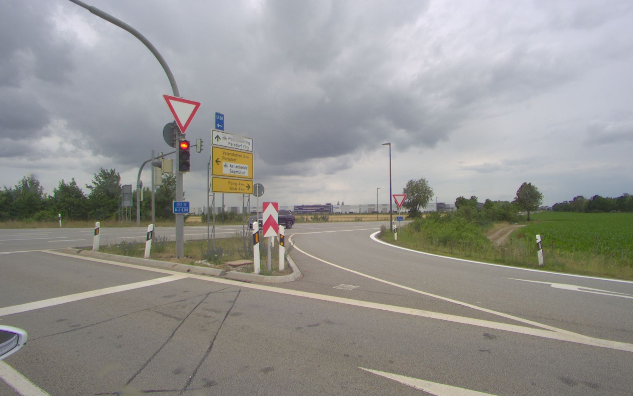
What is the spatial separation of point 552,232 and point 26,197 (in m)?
58.7

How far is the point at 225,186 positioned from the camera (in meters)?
12.8

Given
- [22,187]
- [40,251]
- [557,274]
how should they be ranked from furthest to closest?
[22,187] > [40,251] > [557,274]

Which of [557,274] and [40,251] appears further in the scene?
[40,251]

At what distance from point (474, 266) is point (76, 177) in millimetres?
44973

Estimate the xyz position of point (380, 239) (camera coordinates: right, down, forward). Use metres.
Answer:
(4.22, 2.64, 21.72)

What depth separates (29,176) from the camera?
38528 millimetres

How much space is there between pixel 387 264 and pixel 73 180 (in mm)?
43364

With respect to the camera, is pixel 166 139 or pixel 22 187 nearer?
pixel 166 139

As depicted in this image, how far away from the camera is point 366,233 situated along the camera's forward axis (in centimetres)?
2684

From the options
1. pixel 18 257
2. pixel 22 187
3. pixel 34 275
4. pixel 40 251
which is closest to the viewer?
pixel 34 275

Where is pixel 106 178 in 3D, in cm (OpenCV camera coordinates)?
(-2640, -238, 4161)

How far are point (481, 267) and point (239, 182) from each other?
9.22 metres

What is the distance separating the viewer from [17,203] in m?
36.4

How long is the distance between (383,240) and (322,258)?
37.0ft

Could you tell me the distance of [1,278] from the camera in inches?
276

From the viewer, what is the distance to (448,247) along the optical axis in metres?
15.2

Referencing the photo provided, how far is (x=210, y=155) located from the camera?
40.7 ft

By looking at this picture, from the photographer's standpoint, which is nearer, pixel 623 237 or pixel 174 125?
pixel 174 125

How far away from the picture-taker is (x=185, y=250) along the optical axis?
38.6 ft

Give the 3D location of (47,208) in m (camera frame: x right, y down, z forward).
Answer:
(-31.14, 1.16, 38.35)

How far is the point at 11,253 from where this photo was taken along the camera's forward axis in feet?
35.5

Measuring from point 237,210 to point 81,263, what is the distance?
37984 mm
